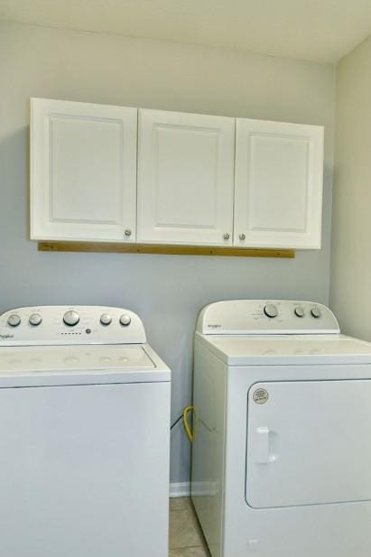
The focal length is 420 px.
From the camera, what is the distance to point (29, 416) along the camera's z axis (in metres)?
1.29

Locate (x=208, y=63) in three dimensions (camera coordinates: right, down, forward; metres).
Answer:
(0.12, -1.13, 2.27)

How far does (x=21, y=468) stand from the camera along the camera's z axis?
50.5 inches

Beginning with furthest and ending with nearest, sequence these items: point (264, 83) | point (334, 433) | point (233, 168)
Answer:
point (264, 83) → point (233, 168) → point (334, 433)

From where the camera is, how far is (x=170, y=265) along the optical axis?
7.29ft

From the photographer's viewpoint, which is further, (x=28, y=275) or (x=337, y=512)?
(x=28, y=275)

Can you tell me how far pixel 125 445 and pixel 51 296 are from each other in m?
0.99

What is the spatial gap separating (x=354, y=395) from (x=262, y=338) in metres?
0.52

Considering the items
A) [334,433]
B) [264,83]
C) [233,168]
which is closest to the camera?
[334,433]

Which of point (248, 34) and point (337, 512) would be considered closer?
point (337, 512)

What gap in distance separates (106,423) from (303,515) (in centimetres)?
85

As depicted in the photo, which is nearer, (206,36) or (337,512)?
(337,512)

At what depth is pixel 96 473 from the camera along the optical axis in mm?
1328

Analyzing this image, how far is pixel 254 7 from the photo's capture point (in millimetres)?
1924

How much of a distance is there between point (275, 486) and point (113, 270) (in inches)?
49.4

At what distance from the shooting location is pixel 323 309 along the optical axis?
2202 millimetres

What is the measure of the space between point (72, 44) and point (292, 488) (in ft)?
7.38

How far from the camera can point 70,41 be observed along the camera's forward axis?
2.12 metres

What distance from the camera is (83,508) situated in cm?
132

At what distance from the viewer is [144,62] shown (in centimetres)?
220

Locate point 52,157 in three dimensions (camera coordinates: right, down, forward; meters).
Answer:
(-0.56, -0.51, 1.80)

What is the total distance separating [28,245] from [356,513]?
1.88m

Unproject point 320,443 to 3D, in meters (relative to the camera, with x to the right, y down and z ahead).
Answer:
(0.52, 0.63, 1.56)
